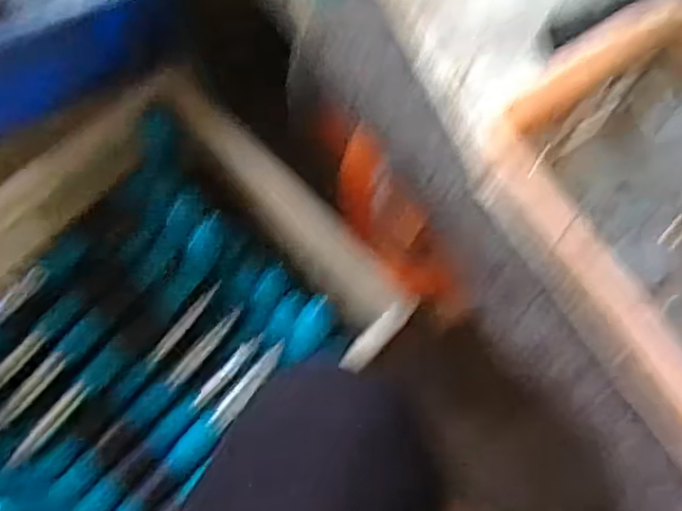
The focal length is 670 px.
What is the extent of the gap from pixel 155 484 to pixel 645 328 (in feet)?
2.00

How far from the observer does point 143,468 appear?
750mm

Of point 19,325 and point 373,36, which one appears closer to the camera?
point 373,36

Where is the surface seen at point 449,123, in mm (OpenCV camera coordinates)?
(55, -69, 341)

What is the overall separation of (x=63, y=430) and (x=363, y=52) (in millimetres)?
570

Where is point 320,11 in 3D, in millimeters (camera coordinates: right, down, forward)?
(-12, -136, 361)

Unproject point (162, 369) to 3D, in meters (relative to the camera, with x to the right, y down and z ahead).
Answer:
(-0.207, 0.129, 0.784)

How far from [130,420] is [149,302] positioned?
5.18 inches

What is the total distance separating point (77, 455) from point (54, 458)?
23mm

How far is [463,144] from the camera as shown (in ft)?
1.09

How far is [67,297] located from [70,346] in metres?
0.06

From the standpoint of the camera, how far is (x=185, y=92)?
68.5cm

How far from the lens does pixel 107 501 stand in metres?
0.73

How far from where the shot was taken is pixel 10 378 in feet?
2.40

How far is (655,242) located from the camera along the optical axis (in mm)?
322

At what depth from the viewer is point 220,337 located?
0.79 m

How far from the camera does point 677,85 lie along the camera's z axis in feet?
1.10

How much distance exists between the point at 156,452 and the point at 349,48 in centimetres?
55.8

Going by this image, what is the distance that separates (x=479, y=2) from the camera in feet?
1.17
